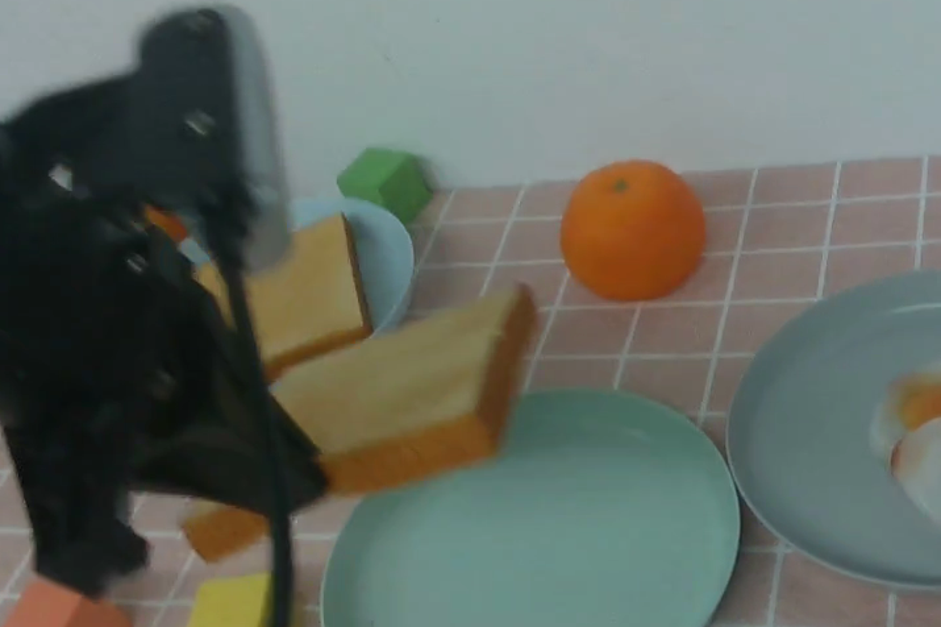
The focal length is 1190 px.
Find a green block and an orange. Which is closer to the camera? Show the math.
Green block: pixel (384, 182), depth ≈ 71.6 cm
Orange: pixel (632, 227), depth ≈ 59.4 cm
Depths: 59.4 < 71.6
Closer: orange
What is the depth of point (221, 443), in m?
0.350
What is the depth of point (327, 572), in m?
0.535
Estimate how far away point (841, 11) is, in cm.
60.7
